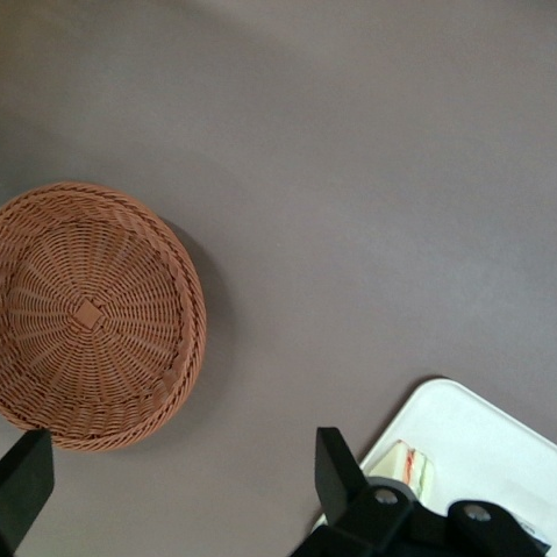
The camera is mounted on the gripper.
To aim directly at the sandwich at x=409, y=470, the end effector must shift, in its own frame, down.
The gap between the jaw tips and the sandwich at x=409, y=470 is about 40.7 cm.
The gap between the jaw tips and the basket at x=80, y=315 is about 39.9 cm.
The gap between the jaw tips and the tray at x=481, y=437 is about 43.6 cm.
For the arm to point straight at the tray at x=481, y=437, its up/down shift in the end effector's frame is 16.4 cm down.
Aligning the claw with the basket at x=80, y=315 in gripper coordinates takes 17.2 cm to the left and 4.3 cm down.
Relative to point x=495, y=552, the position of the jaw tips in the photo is higher.
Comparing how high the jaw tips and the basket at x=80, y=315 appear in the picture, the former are lower.
